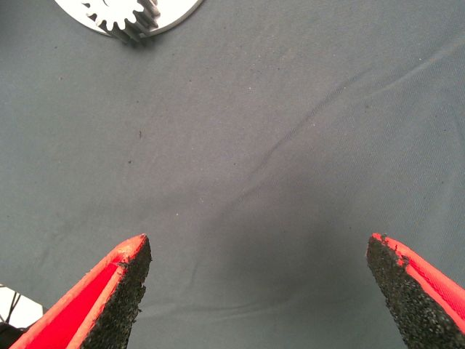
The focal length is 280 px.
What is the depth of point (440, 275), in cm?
7.2
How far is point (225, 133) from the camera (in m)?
0.210
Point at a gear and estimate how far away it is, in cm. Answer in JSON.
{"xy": [128, 19], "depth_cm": 18.0}
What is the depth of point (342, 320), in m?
0.222
